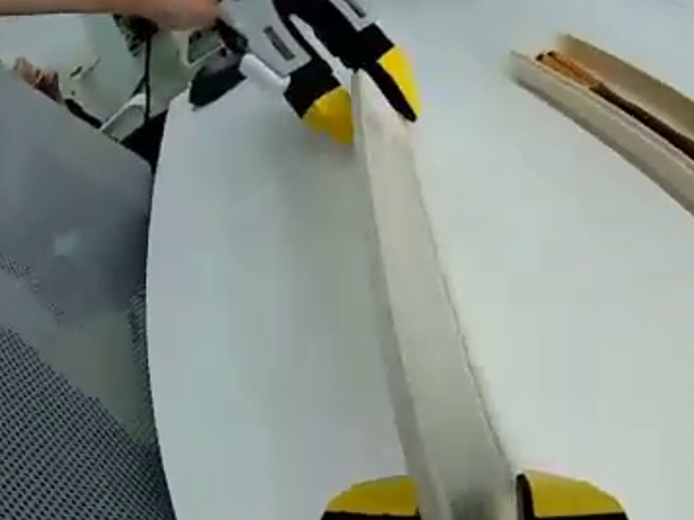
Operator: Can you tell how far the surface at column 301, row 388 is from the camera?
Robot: The camera is 16.7 cm from the surface at column 301, row 388.
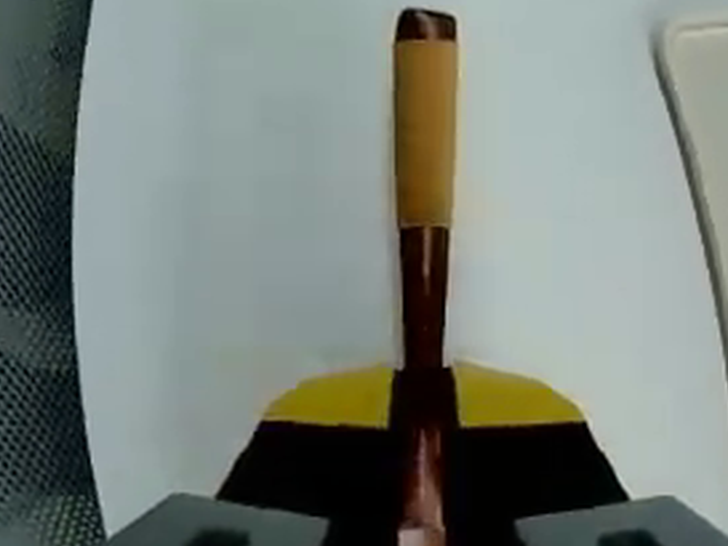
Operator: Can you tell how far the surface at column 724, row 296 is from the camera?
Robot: The camera is 15.4 cm from the surface at column 724, row 296.
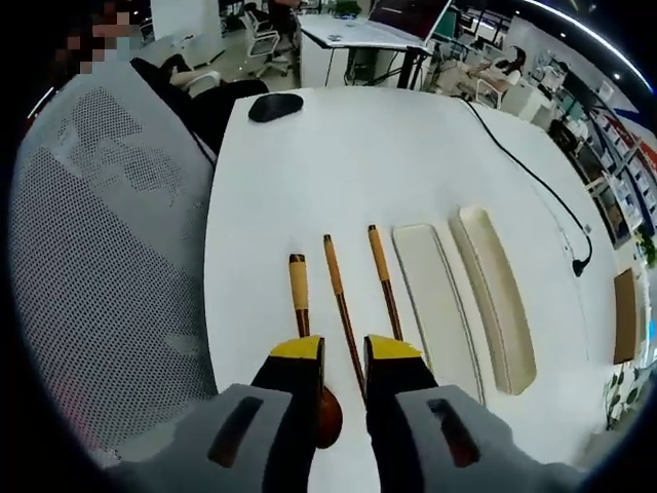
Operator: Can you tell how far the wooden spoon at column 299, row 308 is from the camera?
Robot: The camera is 18.6 cm from the wooden spoon at column 299, row 308.
